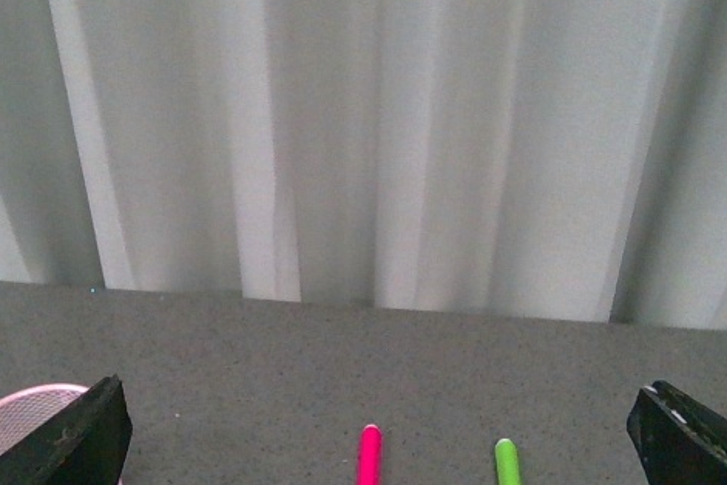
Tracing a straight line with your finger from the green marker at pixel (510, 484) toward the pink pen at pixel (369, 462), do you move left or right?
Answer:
left
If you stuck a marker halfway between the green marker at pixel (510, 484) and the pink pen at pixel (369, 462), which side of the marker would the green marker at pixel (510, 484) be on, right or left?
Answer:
right
